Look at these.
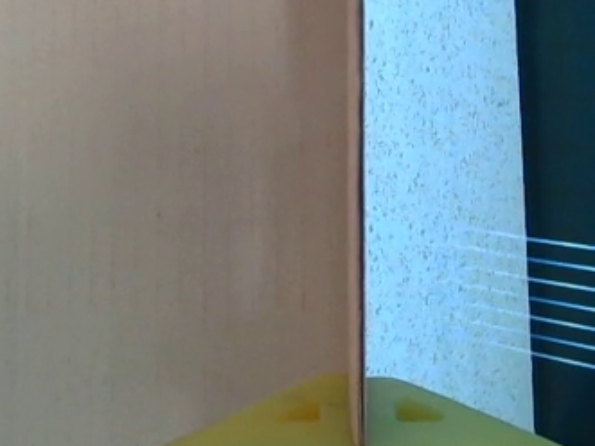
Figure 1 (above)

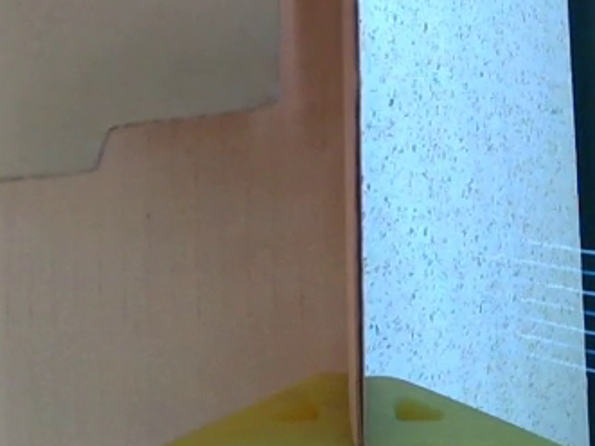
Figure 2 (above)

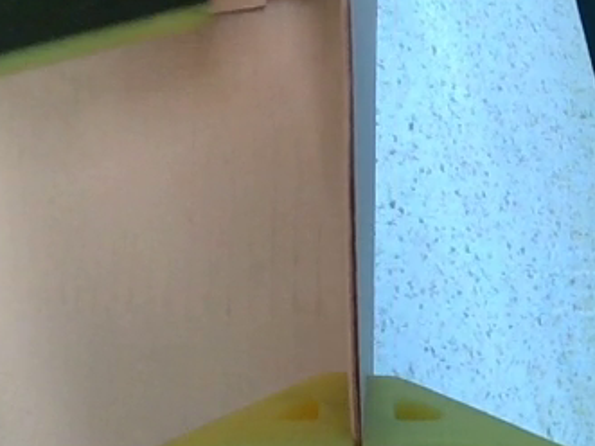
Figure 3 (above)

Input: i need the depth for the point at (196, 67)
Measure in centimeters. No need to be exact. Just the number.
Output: 13
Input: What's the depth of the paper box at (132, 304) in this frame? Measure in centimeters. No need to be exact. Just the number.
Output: 14
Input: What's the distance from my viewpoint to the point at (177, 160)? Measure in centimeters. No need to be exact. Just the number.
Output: 13
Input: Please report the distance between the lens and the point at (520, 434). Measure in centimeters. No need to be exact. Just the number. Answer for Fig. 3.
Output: 7
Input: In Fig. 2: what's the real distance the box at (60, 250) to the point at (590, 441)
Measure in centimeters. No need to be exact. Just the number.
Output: 59
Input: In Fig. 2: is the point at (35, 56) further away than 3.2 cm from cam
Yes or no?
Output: yes
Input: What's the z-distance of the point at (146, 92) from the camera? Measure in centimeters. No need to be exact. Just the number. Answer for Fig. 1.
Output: 16
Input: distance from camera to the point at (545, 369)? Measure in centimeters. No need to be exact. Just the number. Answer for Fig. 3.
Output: 38
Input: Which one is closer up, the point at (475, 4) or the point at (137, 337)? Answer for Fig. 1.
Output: point at (137, 337)
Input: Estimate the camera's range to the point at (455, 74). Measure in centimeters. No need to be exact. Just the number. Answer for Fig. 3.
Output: 32
